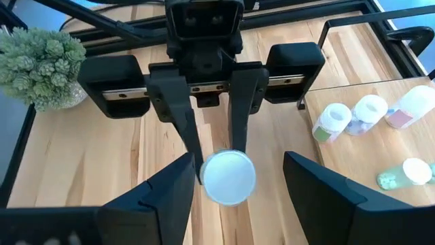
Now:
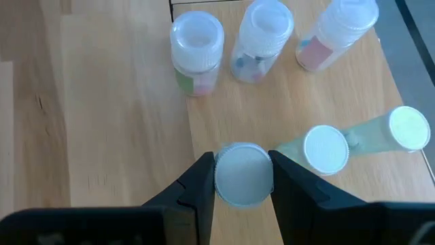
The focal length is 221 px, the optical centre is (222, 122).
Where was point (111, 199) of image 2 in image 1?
[270, 202]
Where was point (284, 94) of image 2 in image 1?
[380, 142]
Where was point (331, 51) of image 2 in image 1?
[411, 117]
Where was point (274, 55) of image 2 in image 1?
[376, 121]
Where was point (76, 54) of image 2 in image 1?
hidden
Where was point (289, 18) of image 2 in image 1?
[385, 104]
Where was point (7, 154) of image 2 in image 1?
hidden
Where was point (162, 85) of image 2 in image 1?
[293, 136]
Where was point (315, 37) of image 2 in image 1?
[399, 110]
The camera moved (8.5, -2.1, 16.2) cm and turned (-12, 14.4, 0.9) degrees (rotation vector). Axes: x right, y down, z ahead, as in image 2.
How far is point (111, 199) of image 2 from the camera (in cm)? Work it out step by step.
Same point in image 1: (270, 202)
Lens distortion: small
With the camera's turn undone = (270, 202) rotated by (12, -14.4, -0.9) degrees = (213, 151)
Shift in x = 213 - 111 = 102 px
Pixels from centre = 213 - 222 = -9 px
Depth = (focal length · move right - pixels from centre · move ahead) / shift = (221 · 8.5 - (-9) · 16.2) / 102 = (1878.5 - (-145.8)) / 102 = 2024.3 / 102 = 19.8 cm
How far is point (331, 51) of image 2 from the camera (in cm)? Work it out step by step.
Same point in image 1: (411, 117)
Lens distortion: small
With the camera's turn undone = (411, 117) rotated by (12, -14.4, -0.9) degrees = (333, 72)
Shift in y = 72 - 51 = 21 px
Pixels from centre = 72 - 122 = -50 px
Depth = (focal length · move down - pixels from centre · move ahead) / shift = (221 · (-2.1) - (-50) · 16.2) / 21 = (-464.1 - (-810)) / 21 = 345.9 / 21 = 16.5 cm
